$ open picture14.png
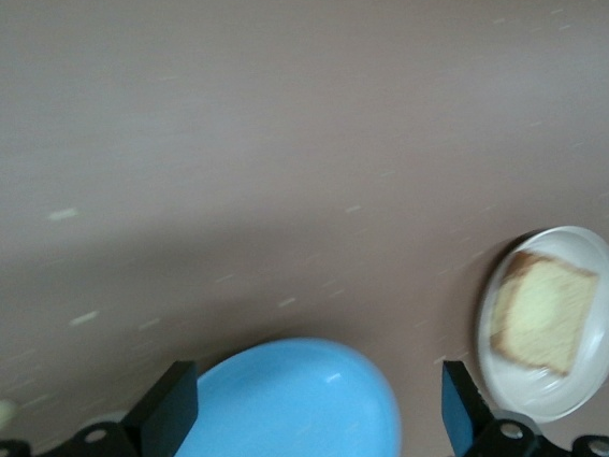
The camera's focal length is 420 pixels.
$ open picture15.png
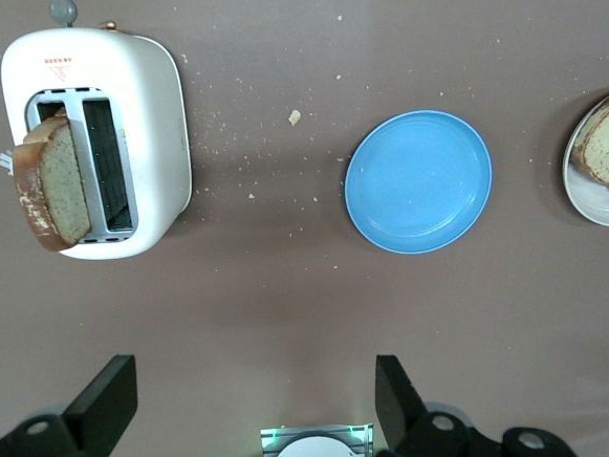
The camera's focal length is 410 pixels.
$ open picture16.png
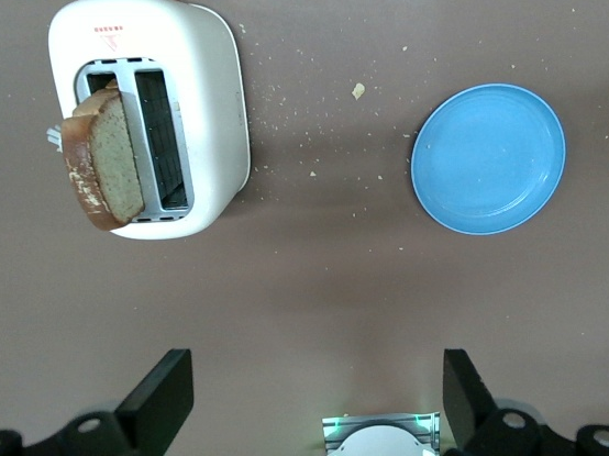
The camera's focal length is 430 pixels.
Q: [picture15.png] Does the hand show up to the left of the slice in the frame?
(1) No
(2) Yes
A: (1)
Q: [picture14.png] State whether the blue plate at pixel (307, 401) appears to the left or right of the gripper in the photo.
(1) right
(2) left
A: (2)
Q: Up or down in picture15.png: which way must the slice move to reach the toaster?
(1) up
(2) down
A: (1)
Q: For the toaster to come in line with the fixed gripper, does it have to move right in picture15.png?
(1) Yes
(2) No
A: (1)
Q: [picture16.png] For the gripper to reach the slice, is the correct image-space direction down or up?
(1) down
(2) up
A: (2)
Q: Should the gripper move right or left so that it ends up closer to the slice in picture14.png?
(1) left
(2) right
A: (2)
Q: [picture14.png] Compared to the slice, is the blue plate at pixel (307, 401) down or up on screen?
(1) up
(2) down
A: (2)
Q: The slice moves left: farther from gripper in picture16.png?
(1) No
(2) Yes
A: (2)
